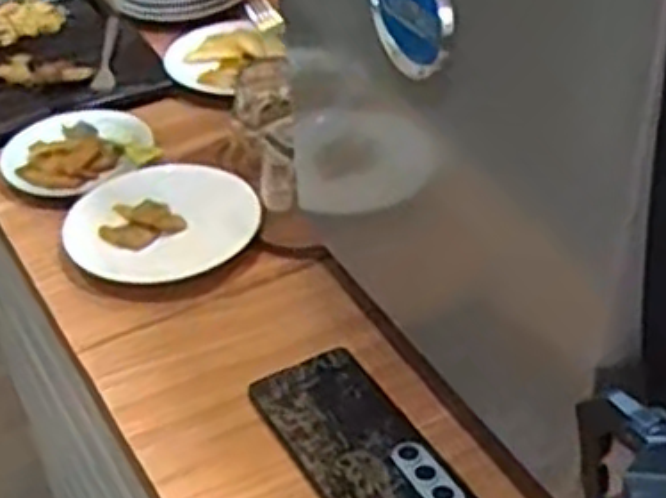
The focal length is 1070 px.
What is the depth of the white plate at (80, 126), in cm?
96.2
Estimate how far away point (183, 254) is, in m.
0.87
